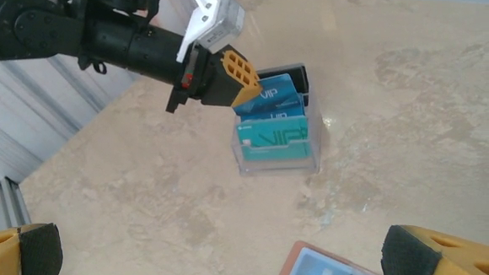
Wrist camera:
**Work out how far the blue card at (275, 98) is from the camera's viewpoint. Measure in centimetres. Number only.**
44

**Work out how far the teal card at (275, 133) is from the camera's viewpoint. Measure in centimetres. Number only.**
43

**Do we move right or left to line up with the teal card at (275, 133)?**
right

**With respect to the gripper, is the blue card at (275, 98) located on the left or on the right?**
right

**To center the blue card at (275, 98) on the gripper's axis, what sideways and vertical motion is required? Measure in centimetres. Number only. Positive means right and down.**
7, 10

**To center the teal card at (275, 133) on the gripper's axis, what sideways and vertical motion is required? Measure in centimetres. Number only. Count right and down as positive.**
7, 14

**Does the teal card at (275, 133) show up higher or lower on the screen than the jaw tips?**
higher

